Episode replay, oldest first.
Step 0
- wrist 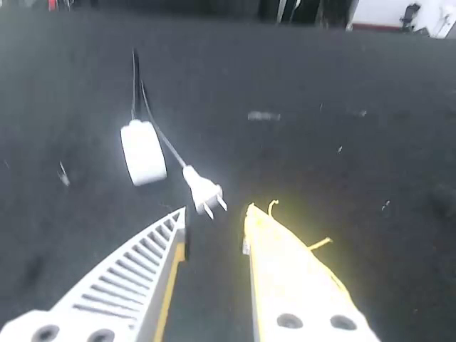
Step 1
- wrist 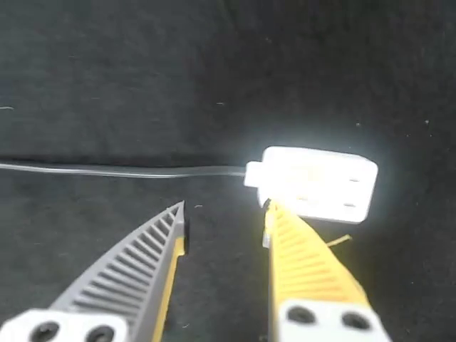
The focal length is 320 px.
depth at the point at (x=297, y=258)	9.7 cm.
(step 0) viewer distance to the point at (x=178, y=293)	23.6 cm.
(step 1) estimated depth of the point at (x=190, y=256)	18.5 cm.
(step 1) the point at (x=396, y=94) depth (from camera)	16.6 cm.
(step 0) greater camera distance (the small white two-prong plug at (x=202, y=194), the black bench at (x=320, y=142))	The black bench.
